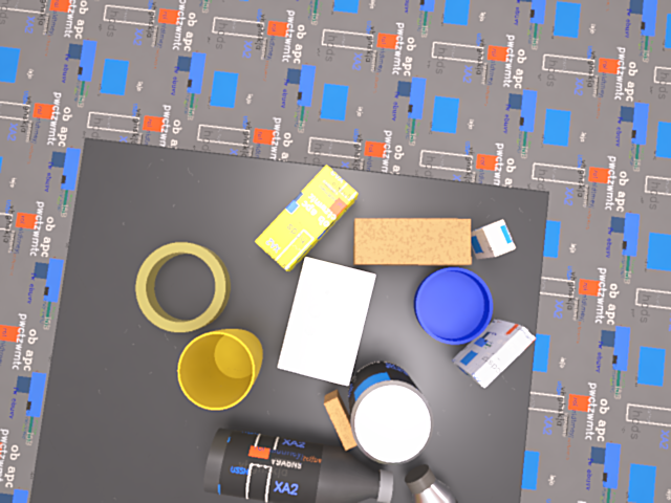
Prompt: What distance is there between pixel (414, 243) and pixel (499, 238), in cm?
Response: 8.4

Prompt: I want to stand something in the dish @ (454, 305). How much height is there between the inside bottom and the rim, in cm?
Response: 1.8

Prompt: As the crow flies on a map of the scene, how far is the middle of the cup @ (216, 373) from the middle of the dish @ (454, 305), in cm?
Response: 24.3

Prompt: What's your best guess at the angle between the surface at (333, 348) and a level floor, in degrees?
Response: 0

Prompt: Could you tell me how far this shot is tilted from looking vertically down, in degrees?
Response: 3

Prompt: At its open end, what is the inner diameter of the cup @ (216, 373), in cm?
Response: 6.7

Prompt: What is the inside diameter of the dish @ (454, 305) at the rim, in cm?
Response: 7.6

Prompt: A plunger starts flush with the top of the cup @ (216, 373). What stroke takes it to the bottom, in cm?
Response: 9.5

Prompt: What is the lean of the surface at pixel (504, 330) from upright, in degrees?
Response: 0

